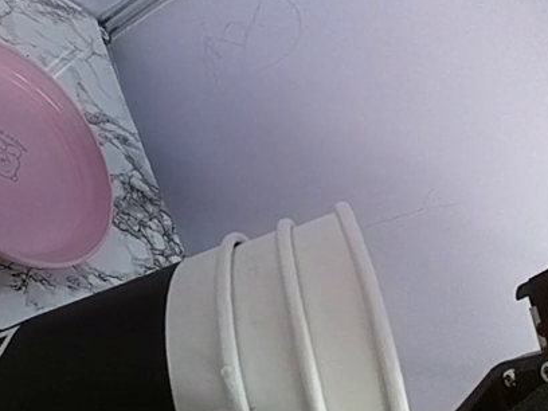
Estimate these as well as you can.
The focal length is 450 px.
> Give me the range from the camera to the spot at x=190, y=18.
24.5 inches.
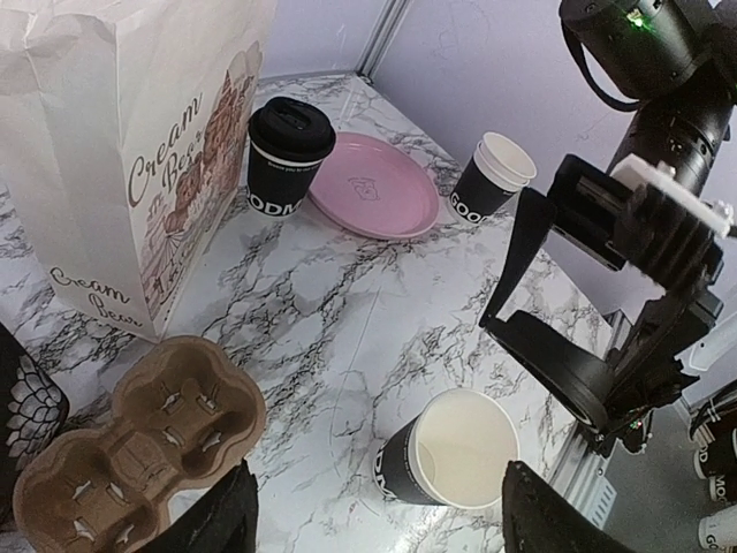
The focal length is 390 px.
> Give me the range from the camera to the spot at x=549, y=493.
2.8 inches.
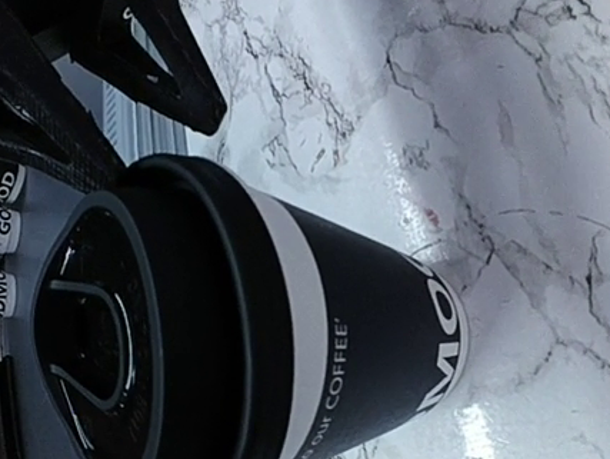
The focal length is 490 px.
> Give me the range from the camera to the spot at x=377, y=282.
4.7 inches.
